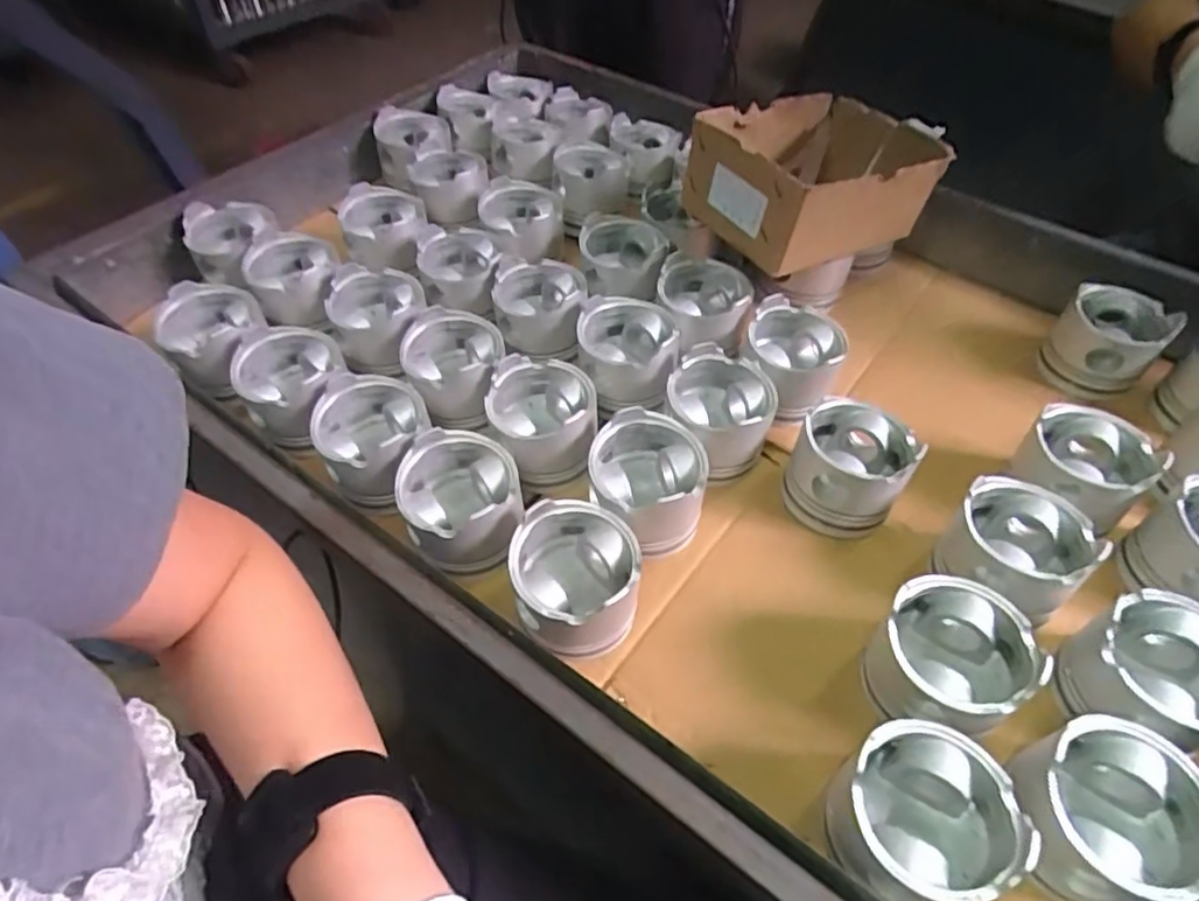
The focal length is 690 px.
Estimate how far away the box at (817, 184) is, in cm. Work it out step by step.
Opposite edges: (682, 200), (955, 158)
True size ≈ 28.0 cm
Apparent size = √((955 - 682)² + (200 - 158)²) = 276 px
Depth = focal length · true size / apparent size = 690 · 28.0 / 276 = 70.0 cm
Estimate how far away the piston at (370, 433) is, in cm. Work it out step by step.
Opposite edges: (372, 374), (372, 508)
True size ≈ 11.2 cm
Apparent size = 508 - 374 = 134 px
Depth = focal length · true size / apparent size = 690 · 11.2 / 134 = 57.7 cm
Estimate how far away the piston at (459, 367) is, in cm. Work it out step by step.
Opposite edges: (452, 309), (452, 428)
True size ≈ 10.8 cm
Apparent size = 428 - 309 = 119 px
Depth = focal length · true size / apparent size = 690 · 10.8 / 119 = 62.6 cm
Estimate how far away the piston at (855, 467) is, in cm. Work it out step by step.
Opposite edges: (880, 409), (809, 528)
True size ≈ 11.7 cm
Apparent size = √((880 - 809)² + (528 - 409)²) = 139 px
Depth = focal length · true size / apparent size = 690 · 11.7 / 139 = 58.1 cm
